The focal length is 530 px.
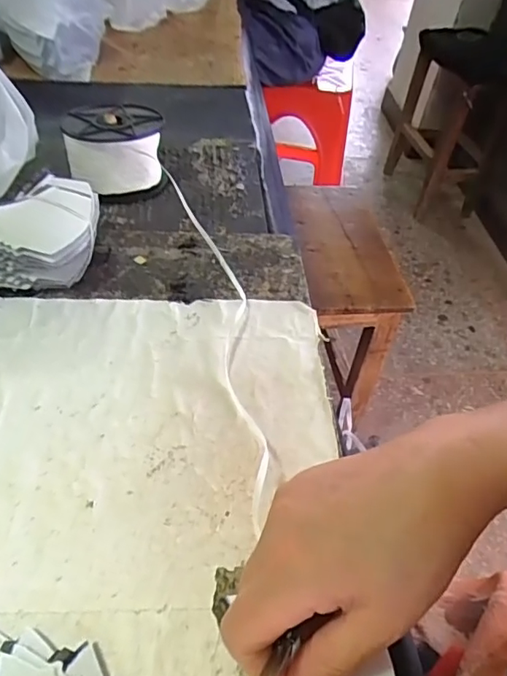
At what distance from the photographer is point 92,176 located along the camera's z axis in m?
0.502

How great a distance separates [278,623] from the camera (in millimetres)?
208

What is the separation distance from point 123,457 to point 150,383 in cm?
5.8

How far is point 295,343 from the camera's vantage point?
0.391 metres

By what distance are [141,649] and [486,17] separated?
2151 mm

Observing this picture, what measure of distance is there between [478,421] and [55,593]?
0.224m

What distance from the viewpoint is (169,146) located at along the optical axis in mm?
596

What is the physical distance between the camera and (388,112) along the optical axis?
7.645 ft

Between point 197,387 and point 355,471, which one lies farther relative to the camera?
point 197,387

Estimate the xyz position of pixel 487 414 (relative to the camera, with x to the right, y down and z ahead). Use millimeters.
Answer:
(113, 37, 253)

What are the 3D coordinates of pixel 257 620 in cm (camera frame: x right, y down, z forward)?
(0.2, 11.5, 20.9)

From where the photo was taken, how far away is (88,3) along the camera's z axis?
70.2cm

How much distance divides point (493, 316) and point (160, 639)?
5.115 feet

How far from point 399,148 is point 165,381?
2.070m

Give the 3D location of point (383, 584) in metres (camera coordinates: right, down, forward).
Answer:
(0.051, 0.097, 0.203)

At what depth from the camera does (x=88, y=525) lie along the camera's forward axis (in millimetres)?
283

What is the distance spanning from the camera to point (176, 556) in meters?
0.275

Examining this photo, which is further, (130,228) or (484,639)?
(130,228)

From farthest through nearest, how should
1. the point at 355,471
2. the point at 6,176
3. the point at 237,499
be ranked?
the point at 6,176 → the point at 237,499 → the point at 355,471

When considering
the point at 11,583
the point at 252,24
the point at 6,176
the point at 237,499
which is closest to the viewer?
the point at 11,583

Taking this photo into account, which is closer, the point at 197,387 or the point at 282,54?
the point at 197,387

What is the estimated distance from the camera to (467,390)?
137.4 cm

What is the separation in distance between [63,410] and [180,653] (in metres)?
0.161
